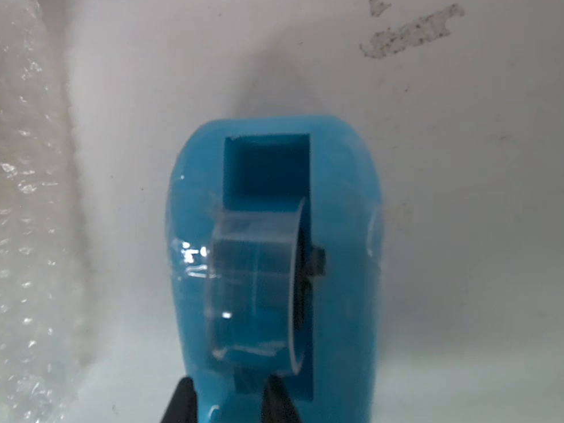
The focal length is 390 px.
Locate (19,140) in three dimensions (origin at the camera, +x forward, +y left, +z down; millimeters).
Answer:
(129, 98, -24)

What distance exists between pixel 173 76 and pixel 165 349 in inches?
3.69

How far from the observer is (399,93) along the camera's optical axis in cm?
13.2

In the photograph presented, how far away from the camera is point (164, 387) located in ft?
0.447

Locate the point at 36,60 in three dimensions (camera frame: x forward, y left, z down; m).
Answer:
(0.129, 0.092, -0.052)

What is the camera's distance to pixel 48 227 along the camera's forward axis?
0.424ft

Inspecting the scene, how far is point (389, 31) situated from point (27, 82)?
0.430 feet

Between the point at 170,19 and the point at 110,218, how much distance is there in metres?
0.076

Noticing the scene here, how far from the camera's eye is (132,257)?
139 millimetres

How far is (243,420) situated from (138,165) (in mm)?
88

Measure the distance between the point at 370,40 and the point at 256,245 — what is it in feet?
0.277

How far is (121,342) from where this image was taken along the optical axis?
0.454 feet

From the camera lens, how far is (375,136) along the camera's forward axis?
0.434 feet

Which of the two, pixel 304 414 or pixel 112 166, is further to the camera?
pixel 112 166

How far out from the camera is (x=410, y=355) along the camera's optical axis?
130mm

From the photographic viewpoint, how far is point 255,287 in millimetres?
88

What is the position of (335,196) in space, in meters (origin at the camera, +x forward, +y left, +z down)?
(0.091, -0.011, -0.004)

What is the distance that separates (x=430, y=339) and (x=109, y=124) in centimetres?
13.2

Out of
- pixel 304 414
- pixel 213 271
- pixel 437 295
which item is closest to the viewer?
pixel 213 271

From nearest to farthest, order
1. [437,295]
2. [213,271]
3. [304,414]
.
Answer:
[213,271] → [304,414] → [437,295]

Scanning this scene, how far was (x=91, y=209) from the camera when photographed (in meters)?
0.141
